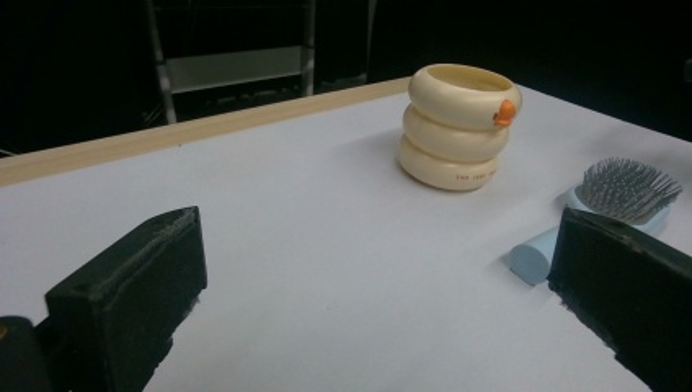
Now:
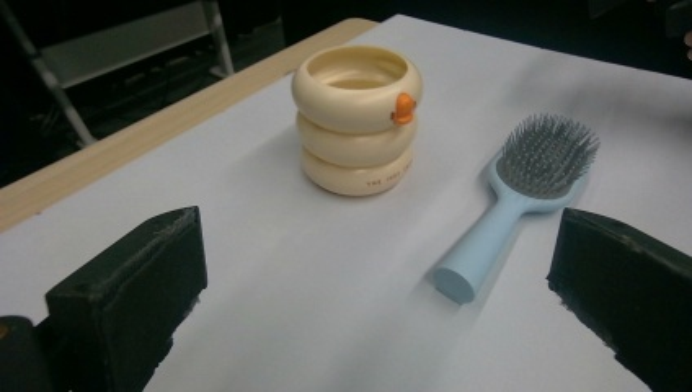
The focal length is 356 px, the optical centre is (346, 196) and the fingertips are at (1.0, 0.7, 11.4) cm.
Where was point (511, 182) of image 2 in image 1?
[590, 203]
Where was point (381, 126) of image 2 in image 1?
[481, 125]
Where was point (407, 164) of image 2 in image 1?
[492, 171]
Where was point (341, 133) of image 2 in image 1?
[445, 125]
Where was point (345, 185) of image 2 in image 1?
[436, 175]
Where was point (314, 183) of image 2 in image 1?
[406, 172]
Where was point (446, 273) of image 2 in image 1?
[526, 250]
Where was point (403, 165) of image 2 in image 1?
[489, 171]
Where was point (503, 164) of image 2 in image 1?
[582, 189]
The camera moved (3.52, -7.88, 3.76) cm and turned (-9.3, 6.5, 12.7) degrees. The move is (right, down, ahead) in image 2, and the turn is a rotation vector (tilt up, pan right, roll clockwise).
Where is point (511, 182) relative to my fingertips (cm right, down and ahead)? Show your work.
Match in image 1: (590, 203)
Lens distortion: small
Without the rotation = (590, 203) rotated by (9.3, -6.5, -12.7) degrees = (529, 99)
Shift in y = 99 - 182 = -83 px
Pixels from centre = 99 - 196 = -97 px
Depth = (focal length * move down - pixels from centre * move ahead) / shift = (356 * (-7.88) - (-97) * 3.76) / (-83) = (-2805.28 - (-364.72)) / (-83) = -2440.56 / (-83) = 29.4 cm
Right of the camera ~ 13.8 cm
Down from the camera ~ -1.2 cm
Offset = (right, down, depth) - fingertips = (13.8, -1.2, 29.4) - (1.0, 0.7, 11.4) = (12.8, -1.9, 18.0) cm
Is that point where the fingertips would close? no
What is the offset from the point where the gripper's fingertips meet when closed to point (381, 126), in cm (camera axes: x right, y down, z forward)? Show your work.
Match in image 1: (481, 125)
Lens distortion: small
Without the rotation = (481, 125) rotated by (9.3, -6.5, -12.7) degrees = (417, 42)
Shift in y = 42 - 126 = -84 px
Pixels from centre = 42 - 196 = -154 px
Depth = (focal length * move down - pixels from centre * move ahead) / shift = (356 * (-7.88) - (-154) * 3.76) / (-84) = (-2805.28 - (-579.04)) / (-84) = -2226.24 / (-84) = 26.5 cm
Right of the camera = (x - centre x) * depth / focal length = (381 - 346) * 26.5 / 356 = 2.6 cm
Down from the camera = (y - centre y) * depth / focal length = (126 - 196) * 26.5 / 356 = -5.2 cm
Offset = (right, down, depth) - fingertips = (2.6, -5.2, 26.5) - (1.0, 0.7, 11.4) = (1.6, -5.9, 15.1) cm
Is that point where the fingertips would close? no
